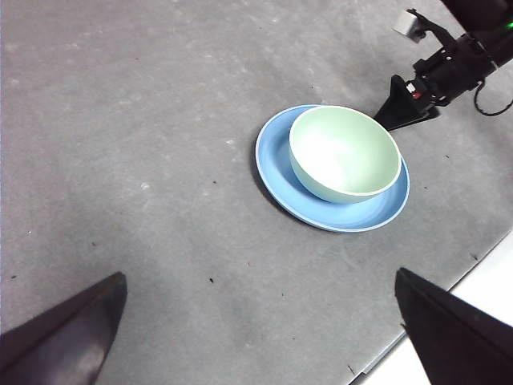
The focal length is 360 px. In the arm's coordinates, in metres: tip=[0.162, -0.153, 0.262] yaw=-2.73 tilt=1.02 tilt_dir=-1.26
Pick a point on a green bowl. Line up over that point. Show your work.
Green bowl: at (345, 156)
Going straight down, the gripper lands: below the picture
Gap right in the picture ≈ 0.148 m
Gap up in the picture ≈ 0.288 m
Picture right, in the arm's axes = (cos(yaw), sin(yaw)) = (cos(-2.73), sin(-2.73)) = (-0.916, -0.400)
Picture up, in the arm's axes = (-sin(yaw), cos(yaw)) = (0.400, -0.916)
Move = gap right · picture right + gap up · picture up = 0.148 · (-0.916, -0.400) + 0.288 · (0.400, -0.916) = (-0.020, -0.323) m
Target = tip + move = (0.162, -0.153) + (-0.020, -0.323) = (0.142, -0.476) m
Distance to move = √((-0.020)² + (-0.323)²) = 0.324 m
Lined up to begin with (within 0.02 m)? 0.324 ≥ 0.02, so no
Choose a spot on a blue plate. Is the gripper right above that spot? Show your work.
Blue plate: at (371, 214)
Going straight down, the gripper lands: below the picture
Gap right in the picture ≈ 0.169 m
Gap up in the picture ≈ 0.198 m
Picture right, in the arm's axes = (cos(yaw), sin(yaw)) = (cos(-2.73), sin(-2.73)) = (-0.916, -0.400)
Picture up, in the arm's axes = (-sin(yaw), cos(yaw)) = (0.400, -0.916)
Move = gap right · picture right + gap up · picture up = 0.169 · (-0.916, -0.400) + 0.198 · (0.400, -0.916) = (-0.076, -0.249) m
Target = tip + move = (0.162, -0.153) + (-0.076, -0.249) = (0.086, -0.402) m
Distance to move = √((-0.076)² + (-0.249)²) = 0.260 m
Lined up (within 0.02 m)? 0.260 ≥ 0.02, so no
